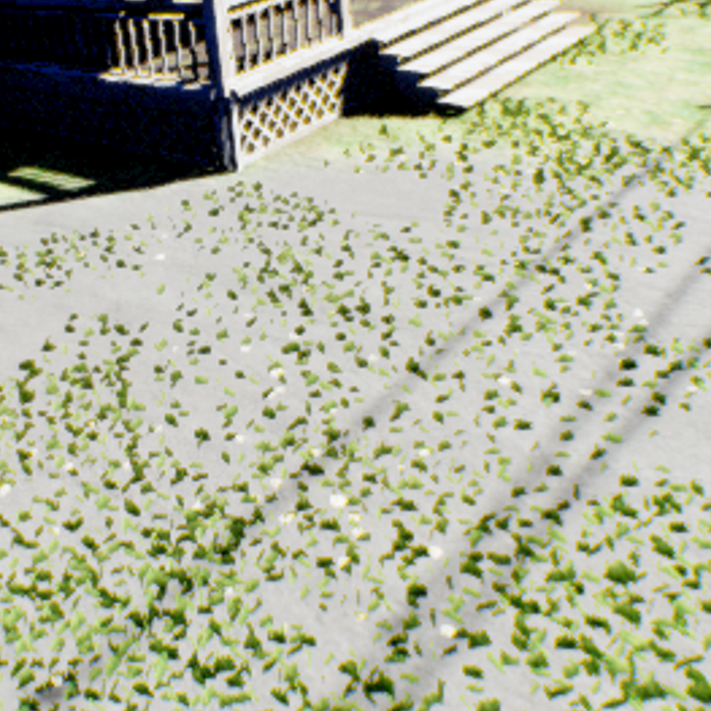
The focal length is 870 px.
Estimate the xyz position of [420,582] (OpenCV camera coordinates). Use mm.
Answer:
(304, 1211, 5034)

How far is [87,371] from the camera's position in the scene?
6778 mm

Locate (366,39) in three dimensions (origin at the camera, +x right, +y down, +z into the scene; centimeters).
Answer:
(11, -440, 1181)

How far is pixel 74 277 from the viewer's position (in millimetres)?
8232

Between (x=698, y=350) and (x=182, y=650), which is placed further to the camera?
(x=698, y=350)

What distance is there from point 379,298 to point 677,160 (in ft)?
14.2

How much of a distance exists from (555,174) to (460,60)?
3.87 meters

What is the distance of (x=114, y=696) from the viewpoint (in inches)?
170

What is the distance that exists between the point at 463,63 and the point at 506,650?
32.2 feet

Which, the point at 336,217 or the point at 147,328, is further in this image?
the point at 336,217

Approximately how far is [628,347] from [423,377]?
1552 millimetres

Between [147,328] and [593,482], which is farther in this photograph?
[147,328]

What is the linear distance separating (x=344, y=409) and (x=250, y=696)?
2.38 meters

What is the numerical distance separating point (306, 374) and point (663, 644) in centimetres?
294

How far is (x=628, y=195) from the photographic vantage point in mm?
9313

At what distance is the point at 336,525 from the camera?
534 cm

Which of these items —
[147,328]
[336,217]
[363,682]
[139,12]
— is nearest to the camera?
[363,682]

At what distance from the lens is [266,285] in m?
7.96

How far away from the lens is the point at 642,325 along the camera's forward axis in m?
7.07

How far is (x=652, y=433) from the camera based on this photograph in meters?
6.08

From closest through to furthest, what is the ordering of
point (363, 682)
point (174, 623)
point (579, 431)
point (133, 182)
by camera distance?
point (363, 682) < point (174, 623) < point (579, 431) < point (133, 182)

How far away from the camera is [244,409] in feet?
20.9

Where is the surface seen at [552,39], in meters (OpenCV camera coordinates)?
(3.06, -5.12, 14.26)
